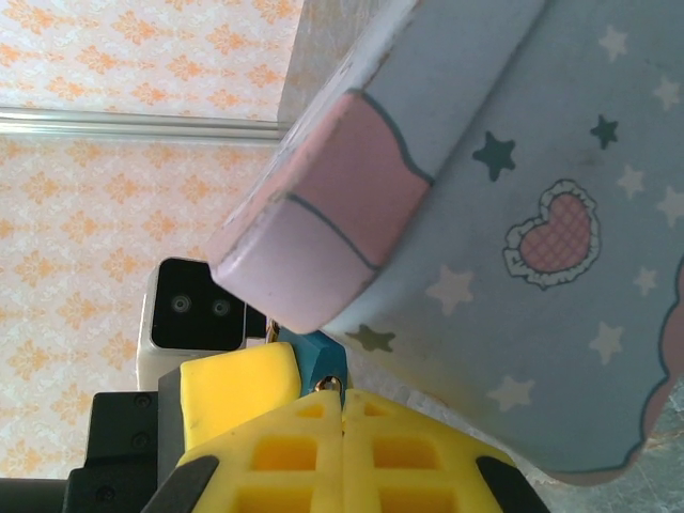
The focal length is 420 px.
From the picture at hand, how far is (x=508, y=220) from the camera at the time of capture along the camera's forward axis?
71mm

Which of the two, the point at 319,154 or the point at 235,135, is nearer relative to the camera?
the point at 319,154

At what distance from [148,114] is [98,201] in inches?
7.10

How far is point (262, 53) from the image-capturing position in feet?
2.154

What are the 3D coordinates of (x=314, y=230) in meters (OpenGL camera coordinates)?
(-0.005, 0.004, -0.066)

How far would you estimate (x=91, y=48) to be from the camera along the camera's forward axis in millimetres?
606

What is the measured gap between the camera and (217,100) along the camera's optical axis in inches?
29.62

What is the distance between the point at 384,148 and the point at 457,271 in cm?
2.4

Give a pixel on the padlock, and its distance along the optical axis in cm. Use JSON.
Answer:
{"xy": [322, 362], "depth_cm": 10.5}

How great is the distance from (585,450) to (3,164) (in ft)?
2.933

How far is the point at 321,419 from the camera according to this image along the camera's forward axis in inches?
3.02

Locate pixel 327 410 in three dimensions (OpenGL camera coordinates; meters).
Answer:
(-0.004, -0.030, -0.080)

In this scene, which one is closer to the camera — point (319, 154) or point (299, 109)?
point (319, 154)

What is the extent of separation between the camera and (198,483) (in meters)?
0.058

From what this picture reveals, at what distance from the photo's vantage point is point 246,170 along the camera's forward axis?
32.15 inches

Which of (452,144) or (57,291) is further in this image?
(57,291)

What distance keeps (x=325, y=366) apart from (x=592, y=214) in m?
0.069

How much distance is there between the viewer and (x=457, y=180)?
69 mm
